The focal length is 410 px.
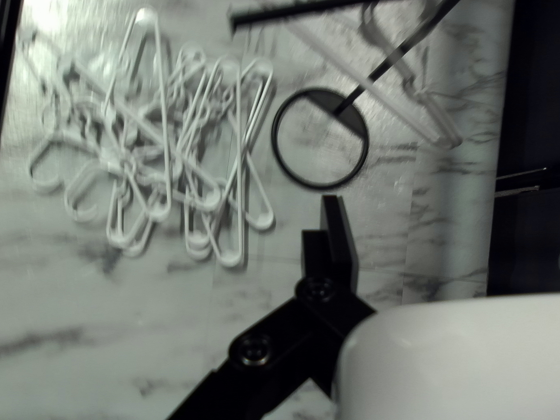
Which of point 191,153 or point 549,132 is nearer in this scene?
point 191,153

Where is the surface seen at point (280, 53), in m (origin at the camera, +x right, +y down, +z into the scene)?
(0.001, -0.237, 0.626)

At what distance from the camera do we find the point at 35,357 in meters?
0.556

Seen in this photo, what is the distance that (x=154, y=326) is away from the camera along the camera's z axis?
0.588 m

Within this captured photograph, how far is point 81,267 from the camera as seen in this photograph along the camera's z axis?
568 millimetres

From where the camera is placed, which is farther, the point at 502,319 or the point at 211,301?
the point at 211,301

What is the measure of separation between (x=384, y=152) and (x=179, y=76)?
33.4 cm

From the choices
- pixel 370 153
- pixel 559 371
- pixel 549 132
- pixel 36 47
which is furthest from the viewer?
pixel 549 132

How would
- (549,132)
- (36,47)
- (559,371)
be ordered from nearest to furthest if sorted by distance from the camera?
(559,371)
(36,47)
(549,132)

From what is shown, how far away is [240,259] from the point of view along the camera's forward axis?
2.014 feet

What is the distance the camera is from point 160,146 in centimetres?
58.9

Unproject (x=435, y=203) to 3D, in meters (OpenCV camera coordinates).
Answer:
(0.258, -0.011, 0.683)

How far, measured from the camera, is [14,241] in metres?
0.550

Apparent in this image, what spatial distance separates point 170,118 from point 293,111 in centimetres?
18.2

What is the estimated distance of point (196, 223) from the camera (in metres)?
0.600

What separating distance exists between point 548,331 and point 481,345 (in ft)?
0.041

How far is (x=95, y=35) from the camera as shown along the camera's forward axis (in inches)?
22.35

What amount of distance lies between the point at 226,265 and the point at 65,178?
0.822 feet

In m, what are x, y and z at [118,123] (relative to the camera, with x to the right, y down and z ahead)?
(-0.225, -0.120, 0.577)

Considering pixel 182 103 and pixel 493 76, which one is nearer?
pixel 182 103

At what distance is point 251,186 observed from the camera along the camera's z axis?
617 millimetres

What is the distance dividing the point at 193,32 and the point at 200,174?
203 mm

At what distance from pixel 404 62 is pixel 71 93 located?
490 millimetres
